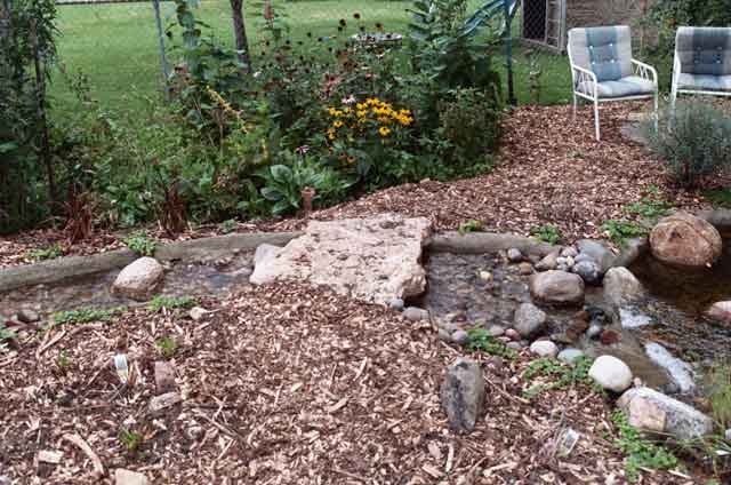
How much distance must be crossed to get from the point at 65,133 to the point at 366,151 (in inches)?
83.4

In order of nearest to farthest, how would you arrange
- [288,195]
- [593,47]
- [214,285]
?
[214,285] < [288,195] < [593,47]

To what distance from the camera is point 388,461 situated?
2463 mm

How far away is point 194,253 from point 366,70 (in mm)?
2230

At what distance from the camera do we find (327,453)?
2504mm

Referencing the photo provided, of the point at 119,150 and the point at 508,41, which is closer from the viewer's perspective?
the point at 119,150

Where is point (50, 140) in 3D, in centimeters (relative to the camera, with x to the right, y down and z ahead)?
(-212, -69, 477)

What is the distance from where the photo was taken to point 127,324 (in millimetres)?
3270

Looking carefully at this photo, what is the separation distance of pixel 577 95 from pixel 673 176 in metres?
2.26

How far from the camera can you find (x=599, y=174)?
536 cm

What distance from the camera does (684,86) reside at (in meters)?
6.68

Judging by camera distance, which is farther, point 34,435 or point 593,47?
point 593,47

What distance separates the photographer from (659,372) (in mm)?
3178

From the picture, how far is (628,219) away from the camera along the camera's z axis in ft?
15.1

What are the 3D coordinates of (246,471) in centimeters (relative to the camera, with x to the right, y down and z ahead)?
(-41, 79, 244)

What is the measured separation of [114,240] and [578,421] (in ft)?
9.71

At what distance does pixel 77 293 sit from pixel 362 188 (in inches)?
88.3

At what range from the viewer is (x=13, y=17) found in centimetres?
423

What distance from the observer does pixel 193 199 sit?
477 centimetres

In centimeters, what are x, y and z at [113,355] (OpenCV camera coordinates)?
(-107, 48, 301)

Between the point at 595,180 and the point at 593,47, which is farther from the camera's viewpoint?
the point at 593,47

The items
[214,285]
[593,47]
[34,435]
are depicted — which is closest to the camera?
[34,435]

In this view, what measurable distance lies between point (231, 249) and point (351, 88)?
192 centimetres
